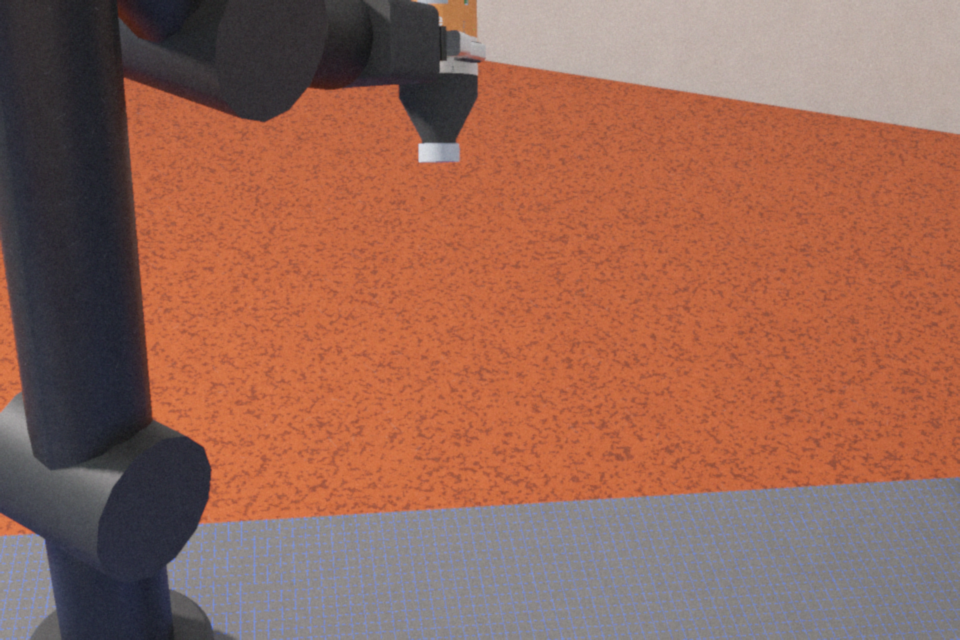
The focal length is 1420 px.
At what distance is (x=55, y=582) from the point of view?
0.898 metres

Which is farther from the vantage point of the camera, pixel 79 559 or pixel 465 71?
pixel 465 71

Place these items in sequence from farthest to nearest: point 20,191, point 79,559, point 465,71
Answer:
1. point 465,71
2. point 79,559
3. point 20,191

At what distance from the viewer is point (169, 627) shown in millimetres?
946

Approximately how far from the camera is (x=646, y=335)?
101.12 inches

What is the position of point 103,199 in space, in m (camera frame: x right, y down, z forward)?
(-0.201, -0.064, 0.755)

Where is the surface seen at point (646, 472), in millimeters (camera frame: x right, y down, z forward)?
(262, 240, 2230)

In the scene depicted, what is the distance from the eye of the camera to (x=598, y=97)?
11.407 feet

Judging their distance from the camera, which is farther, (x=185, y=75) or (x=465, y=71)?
(x=465, y=71)

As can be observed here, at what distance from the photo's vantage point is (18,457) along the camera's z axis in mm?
850

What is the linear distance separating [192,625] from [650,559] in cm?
35.5

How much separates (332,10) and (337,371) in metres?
1.586

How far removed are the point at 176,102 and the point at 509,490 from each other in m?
1.607

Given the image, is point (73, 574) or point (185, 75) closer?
point (185, 75)

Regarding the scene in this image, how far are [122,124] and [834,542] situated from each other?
66.3 centimetres

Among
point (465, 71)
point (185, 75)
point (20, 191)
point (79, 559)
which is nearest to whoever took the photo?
point (20, 191)

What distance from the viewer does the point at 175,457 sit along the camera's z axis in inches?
33.72

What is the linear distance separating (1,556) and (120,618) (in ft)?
0.734

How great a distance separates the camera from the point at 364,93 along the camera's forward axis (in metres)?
3.445

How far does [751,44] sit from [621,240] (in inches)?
32.74

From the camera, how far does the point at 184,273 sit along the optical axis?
8.837 feet

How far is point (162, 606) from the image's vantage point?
925 millimetres

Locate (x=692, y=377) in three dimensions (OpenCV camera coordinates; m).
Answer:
(0.369, 0.100, 2.459)
